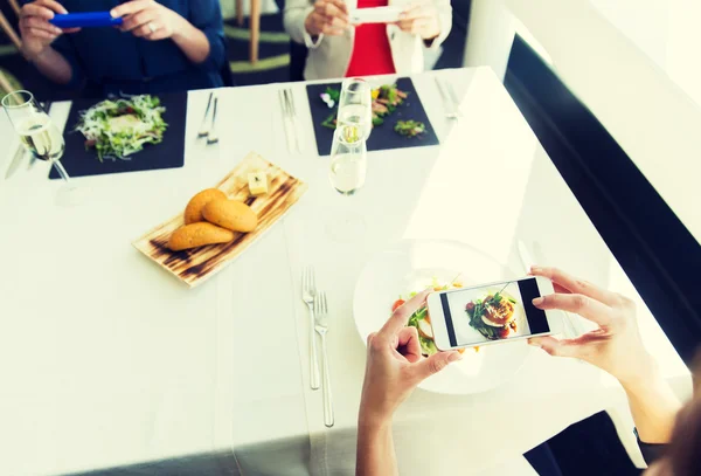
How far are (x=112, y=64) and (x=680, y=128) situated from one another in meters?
1.52

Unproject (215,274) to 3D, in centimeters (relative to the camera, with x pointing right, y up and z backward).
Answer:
(-25, -7, -96)

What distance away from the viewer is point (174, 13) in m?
1.40

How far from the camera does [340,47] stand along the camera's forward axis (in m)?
1.64

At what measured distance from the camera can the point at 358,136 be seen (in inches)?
40.6

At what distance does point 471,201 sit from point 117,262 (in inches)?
28.6

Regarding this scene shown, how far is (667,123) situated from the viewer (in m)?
1.29

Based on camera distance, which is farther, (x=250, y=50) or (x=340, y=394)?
(x=250, y=50)

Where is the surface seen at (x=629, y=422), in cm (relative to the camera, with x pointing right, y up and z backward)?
(47, -31, -88)

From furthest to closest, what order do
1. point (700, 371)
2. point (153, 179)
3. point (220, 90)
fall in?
point (220, 90) → point (153, 179) → point (700, 371)

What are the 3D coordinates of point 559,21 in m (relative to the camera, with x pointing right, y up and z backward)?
(0.68, 0.70, -1.67)

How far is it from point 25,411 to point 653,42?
5.13 feet

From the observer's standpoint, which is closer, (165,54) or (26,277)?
(26,277)

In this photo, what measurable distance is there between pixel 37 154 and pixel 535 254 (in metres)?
1.02

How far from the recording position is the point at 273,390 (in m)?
0.81

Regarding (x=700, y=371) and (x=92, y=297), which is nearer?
(x=700, y=371)

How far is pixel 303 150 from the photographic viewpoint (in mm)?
1202

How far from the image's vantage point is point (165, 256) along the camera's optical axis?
3.16ft

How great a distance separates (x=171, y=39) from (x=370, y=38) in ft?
2.05

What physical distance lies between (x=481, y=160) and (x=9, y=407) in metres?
1.02

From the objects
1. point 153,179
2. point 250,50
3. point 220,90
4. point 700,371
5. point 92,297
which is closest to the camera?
point 700,371

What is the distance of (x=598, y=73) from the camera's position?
154 centimetres

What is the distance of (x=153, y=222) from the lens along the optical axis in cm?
105
